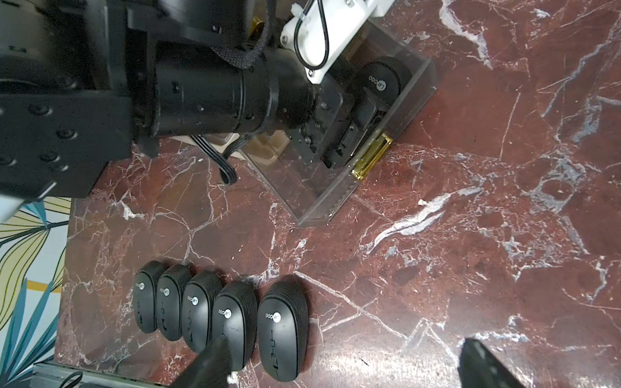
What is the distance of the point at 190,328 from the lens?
0.417 meters

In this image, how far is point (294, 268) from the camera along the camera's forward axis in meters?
0.371

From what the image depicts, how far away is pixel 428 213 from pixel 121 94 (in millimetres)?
255

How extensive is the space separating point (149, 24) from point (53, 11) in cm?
5.3

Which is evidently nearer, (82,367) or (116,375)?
(116,375)

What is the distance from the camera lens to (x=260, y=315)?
35.4 cm

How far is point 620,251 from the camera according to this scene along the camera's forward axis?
8.07 inches

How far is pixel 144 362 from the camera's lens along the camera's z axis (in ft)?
1.657

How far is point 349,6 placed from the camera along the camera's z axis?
7.60 inches

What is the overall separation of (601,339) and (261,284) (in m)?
0.337

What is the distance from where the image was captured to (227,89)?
0.185m

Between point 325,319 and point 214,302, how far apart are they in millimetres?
148

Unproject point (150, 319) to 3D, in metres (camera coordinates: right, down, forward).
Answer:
(-0.232, 0.172, 0.477)

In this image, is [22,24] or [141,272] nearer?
[22,24]

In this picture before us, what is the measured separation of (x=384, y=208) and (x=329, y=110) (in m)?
0.135

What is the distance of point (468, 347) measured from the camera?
0.087 m

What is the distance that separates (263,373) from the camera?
378mm

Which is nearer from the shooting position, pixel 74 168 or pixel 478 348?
pixel 478 348

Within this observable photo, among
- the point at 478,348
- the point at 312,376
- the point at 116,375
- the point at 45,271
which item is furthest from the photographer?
the point at 45,271

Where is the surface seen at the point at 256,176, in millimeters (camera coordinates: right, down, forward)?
(-71, -24, 422)

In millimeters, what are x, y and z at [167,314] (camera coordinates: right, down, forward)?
(-195, 155, 448)

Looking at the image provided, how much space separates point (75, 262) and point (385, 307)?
2.165 ft

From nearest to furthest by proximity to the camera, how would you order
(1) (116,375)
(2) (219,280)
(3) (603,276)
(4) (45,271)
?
(3) (603,276), (2) (219,280), (1) (116,375), (4) (45,271)
